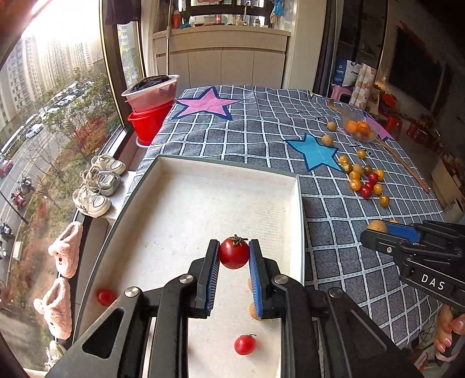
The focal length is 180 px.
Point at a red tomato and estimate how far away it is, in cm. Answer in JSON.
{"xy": [233, 252], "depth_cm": 10.6}
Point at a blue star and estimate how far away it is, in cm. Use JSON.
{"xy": [317, 155], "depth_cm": 32.5}
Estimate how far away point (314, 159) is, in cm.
31.6
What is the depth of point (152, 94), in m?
0.820
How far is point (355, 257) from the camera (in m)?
0.194
